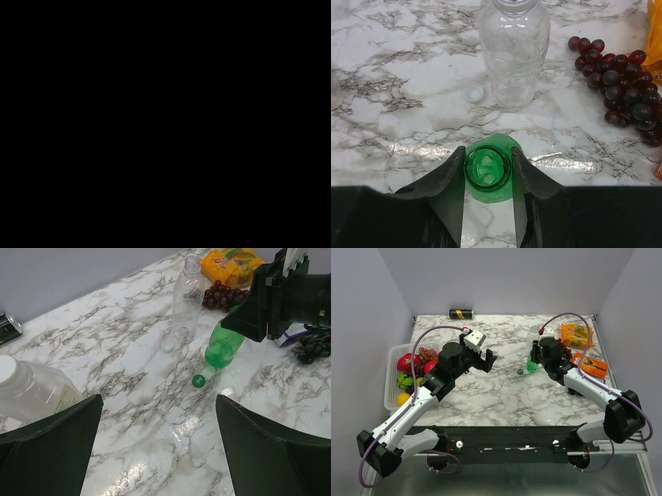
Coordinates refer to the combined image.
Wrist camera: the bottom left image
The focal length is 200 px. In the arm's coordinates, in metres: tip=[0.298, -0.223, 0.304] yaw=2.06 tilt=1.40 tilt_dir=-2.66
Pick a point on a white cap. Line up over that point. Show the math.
White cap: at (6, 369)
Going straight down, the gripper lands at: (160, 457)
Error right in the image ≈ -0.170 m
Error up in the image ≈ 0.059 m
Image right, in the arm's axes = (cos(yaw), sin(yaw)) = (cos(2.06), sin(2.06)) = (-0.470, 0.883)
Image up, in the arm's axes = (-sin(yaw), cos(yaw)) = (-0.883, -0.470)
Move = error right * image right + error up * image up = -0.170 * (-0.470, 0.883) + 0.059 * (-0.883, -0.470) = (0.028, -0.178) m
Goal = tip + move = (0.298, -0.223) + (0.028, -0.178) = (0.326, -0.401) m
Length of the move = sqrt(0.028^2 + (-0.178)^2) = 0.180 m
Already lined up (within 0.02 m)? 0.180 >= 0.02, so no
